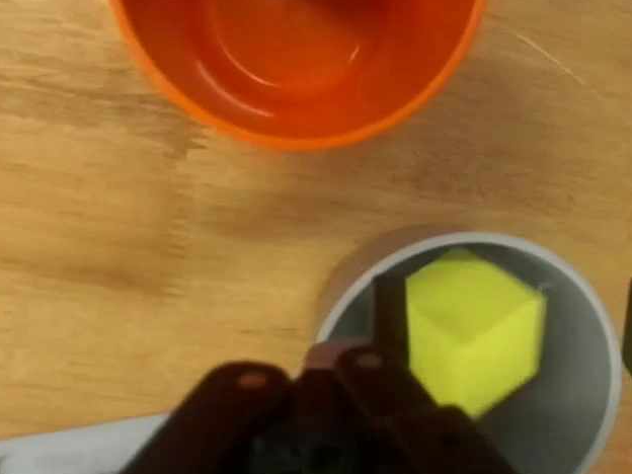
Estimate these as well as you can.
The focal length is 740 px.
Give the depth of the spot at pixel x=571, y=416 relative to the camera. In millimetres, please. 208 millimetres
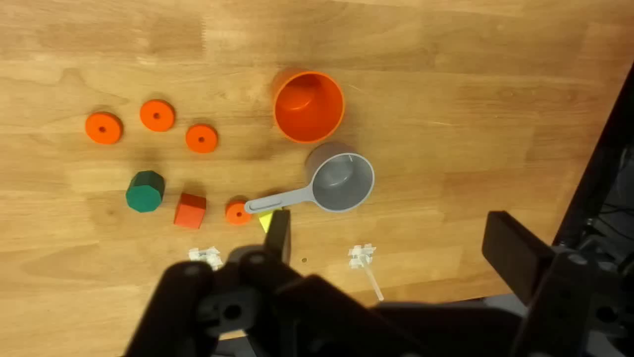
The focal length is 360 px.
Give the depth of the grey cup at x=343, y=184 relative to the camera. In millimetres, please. 524 millimetres
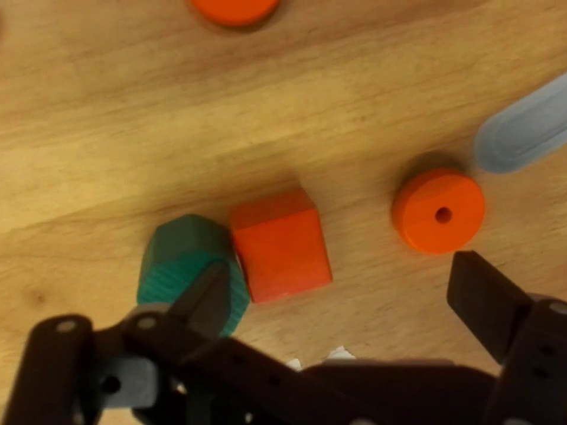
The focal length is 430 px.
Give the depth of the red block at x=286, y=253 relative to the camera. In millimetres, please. 157 millimetres
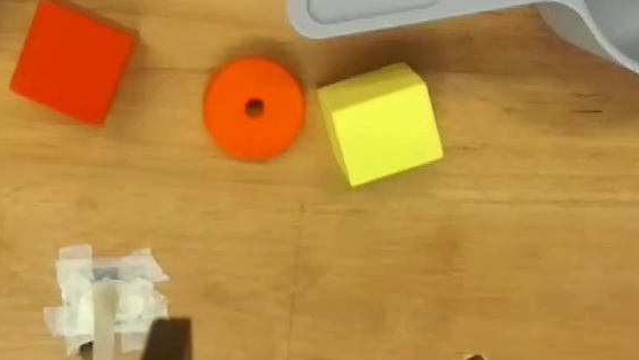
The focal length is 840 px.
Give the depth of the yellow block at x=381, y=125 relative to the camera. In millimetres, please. 294 millimetres
